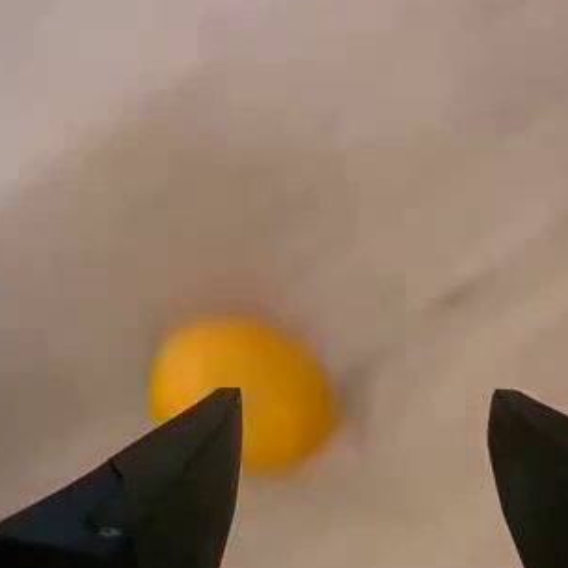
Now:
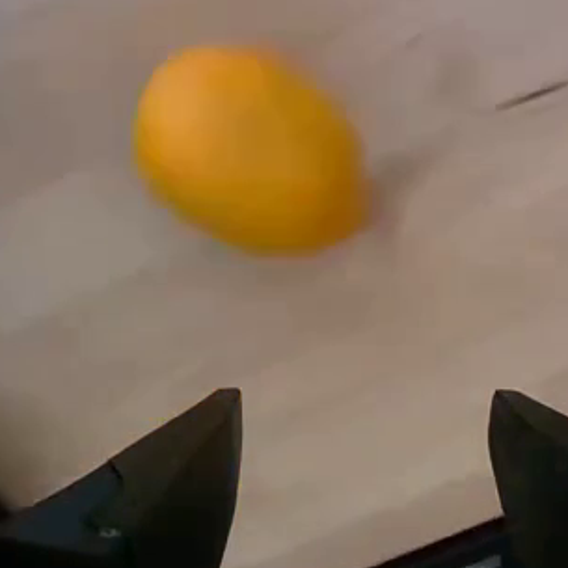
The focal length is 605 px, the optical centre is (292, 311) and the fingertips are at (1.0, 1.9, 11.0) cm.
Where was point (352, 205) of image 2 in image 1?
[328, 419]
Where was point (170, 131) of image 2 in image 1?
[174, 388]
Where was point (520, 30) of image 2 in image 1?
[431, 250]
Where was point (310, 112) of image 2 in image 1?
[282, 357]
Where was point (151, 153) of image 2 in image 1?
[161, 406]
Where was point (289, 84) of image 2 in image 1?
[262, 338]
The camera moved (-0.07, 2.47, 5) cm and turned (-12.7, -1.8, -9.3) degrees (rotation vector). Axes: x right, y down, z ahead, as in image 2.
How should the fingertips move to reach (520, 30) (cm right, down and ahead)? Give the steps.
In image 1: (431, 250)
Lens distortion: small
Corrected for the turn = (431, 250) rotated by (12.7, 1.8, 9.3) degrees = (478, 135)
Parallax in y = 135 - 30 = 105 px
Pixels from centre = 135 - 311 = -176 px
Depth = (focal length * move down - pixels from centre * move ahead) / parallax = (605 * 2.47 - (-176) * 5) / 105 = (1494.35 - (-880)) / 105 = 2374.35 / 105 = 22.6 cm
Right of the camera = (x - centre x) * depth / focal length = (520 - 292) * 22.6 / 605 = 8.5 cm
Down from the camera = (y - centre y) * depth / focal length = (30 - 311) * 22.6 / 605 = -10.5 cm
Offset = (right, down, depth) - fingertips = (8.5, -10.5, 22.6) - (1.0, 1.9, 11.0) = (7.5, -12.4, 11.6) cm
Between the fingers? no
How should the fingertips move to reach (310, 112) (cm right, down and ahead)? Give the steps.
In image 1: (282, 357)
Lens distortion: small
Corrected for the turn = (282, 357) rotated by (12.7, 1.8, 9.3) degrees = (305, 222)
Parallax in y = 222 - 112 = 110 px
Pixels from centre = 222 - 311 = -89 px
Depth = (focal length * move down - pixels from centre * move ahead) / parallax = (605 * 2.47 - (-89) * 5) / 110 = (1494.35 - (-445)) / 110 = 1939.35 / 110 = 17.6 cm
Right of the camera = (x - centre x) * depth / focal length = (310 - 292) * 17.6 / 605 = 0.5 cm
Down from the camera = (y - centre y) * depth / focal length = (112 - 311) * 17.6 / 605 = -5.8 cm
Offset = (right, down, depth) - fingertips = (0.5, -5.8, 17.6) - (1.0, 1.9, 11.0) = (-0.5, -7.7, 6.6) cm
Between the fingers? no
